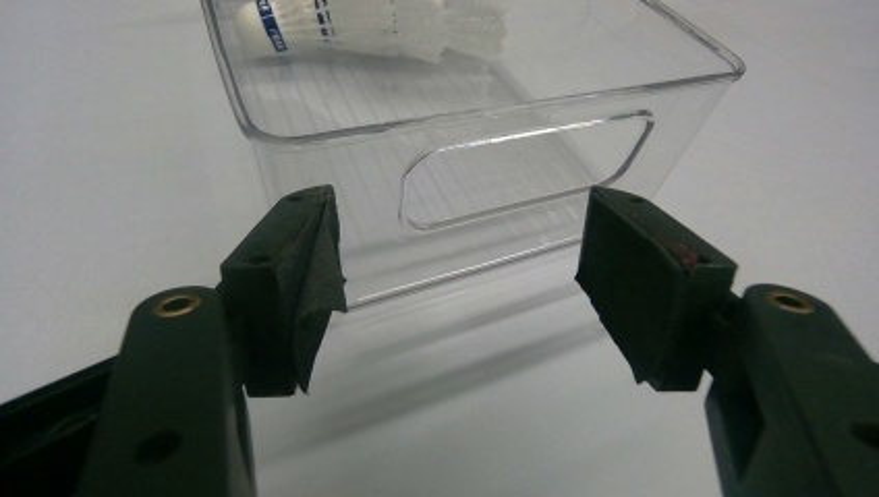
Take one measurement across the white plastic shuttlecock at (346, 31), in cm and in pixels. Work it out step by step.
Physical size ≈ 15.6 cm
Opposite edges: (237, 31), (504, 31)
Size in the image = 504 - 237 = 267 px
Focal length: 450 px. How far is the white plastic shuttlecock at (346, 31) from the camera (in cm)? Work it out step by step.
Depth = focal length × physical size / size in the image = 450 × 15.6 / 267 = 26.3 cm
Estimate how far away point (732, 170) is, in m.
0.244
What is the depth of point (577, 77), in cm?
28.6
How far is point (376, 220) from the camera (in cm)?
12.8
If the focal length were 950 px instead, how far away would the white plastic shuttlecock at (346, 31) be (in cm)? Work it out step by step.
Depth = focal length × physical size / size in the image = 950 × 15.6 / 267 = 55.5 cm
